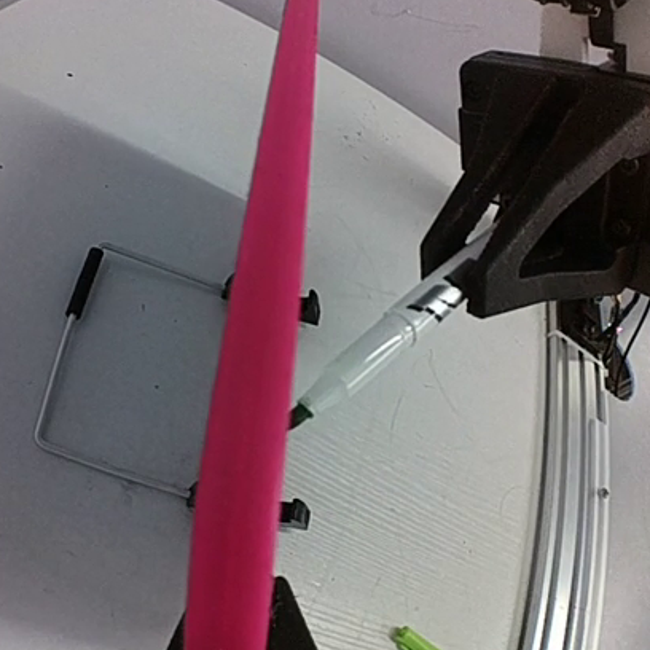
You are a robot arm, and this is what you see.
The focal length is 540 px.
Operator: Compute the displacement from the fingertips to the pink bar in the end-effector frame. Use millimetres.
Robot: 2 to the left, 46 up, 30 back
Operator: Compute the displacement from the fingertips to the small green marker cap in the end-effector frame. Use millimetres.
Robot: 106 to the right, 235 down, 124 forward
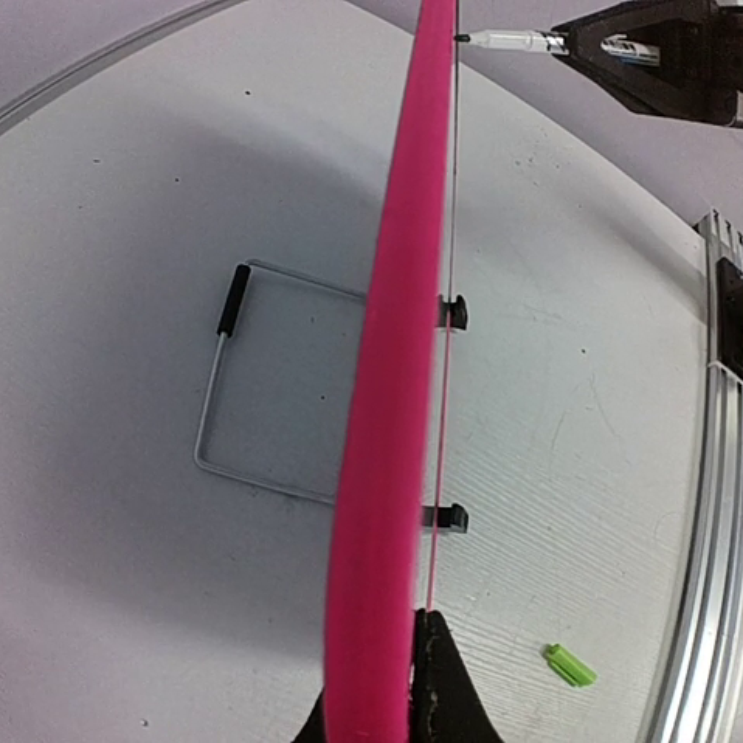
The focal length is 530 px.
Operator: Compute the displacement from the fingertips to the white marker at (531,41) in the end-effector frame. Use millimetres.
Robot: 54 to the right, 128 up, 171 forward
